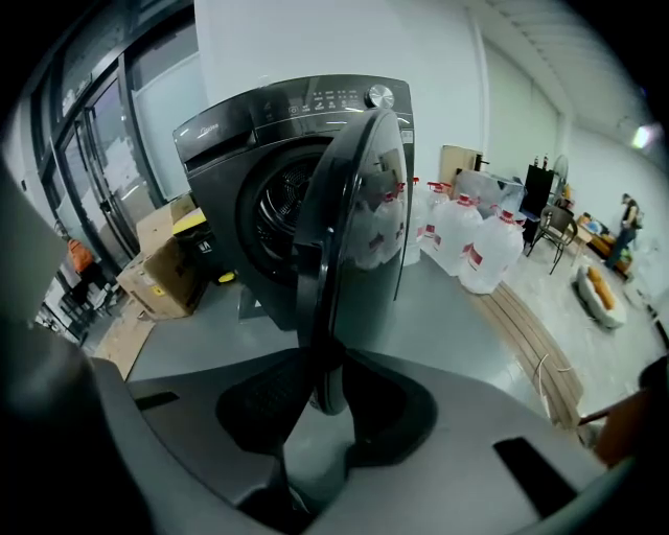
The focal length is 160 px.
Input: Tell me the distance between the camera and point [193, 287]. Use inches.
Output: I'd estimate 36.1 inches.
Input: Locate the black front-loading washing machine with one point. If it isn't there, say missing.
Output: [241, 137]
